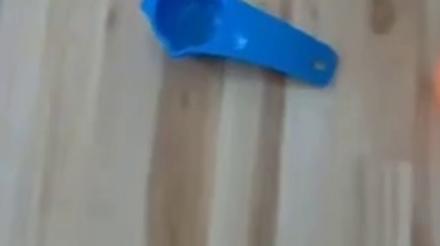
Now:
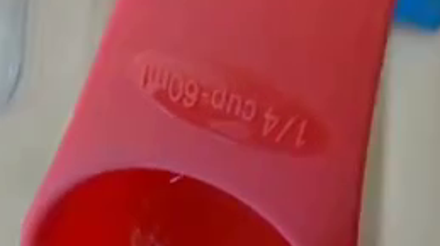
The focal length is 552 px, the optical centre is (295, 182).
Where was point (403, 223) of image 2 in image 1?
[294, 241]
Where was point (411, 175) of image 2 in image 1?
[302, 202]
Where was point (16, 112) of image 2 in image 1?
out of view
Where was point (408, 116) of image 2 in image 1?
[299, 153]
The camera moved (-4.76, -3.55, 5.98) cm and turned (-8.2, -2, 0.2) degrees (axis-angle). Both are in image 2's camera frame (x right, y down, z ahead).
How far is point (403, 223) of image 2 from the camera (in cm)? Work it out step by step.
In image 1: (294, 241)
Lens distortion: small
Corrected for the turn = (294, 241) rotated by (8.2, 2, -0.2) degrees = (313, 162)
Disparity in x = 313 − 403 = -90 px
Pixels from centre = 313 − 295 = 18 px
Depth = (focal length × move right − pixels from centre × move ahead) ÷ disparity = (552 × (-4.76) − 18 × 5.98) ÷ (-90) = (-2627.52 − 107.64) ÷ (-90) = -2735.16 ÷ (-90) = 30.4 cm
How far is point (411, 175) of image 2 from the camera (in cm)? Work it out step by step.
In image 1: (302, 202)
Lens distortion: small
Corrected for the turn = (302, 202) rotated by (8.2, 2, -0.2) degrees = (321, 123)
Disparity in x = 321 − 411 = -90 px
Pixels from centre = 321 − 295 = 26 px
Depth = (focal length × move right − pixels from centre × move ahead) ÷ disparity = (552 × (-4.76) − 26 × 5.98) ÷ (-90) = (-2627.52 − 155.48) ÷ (-90) = -2783 ÷ (-90) = 30.9 cm
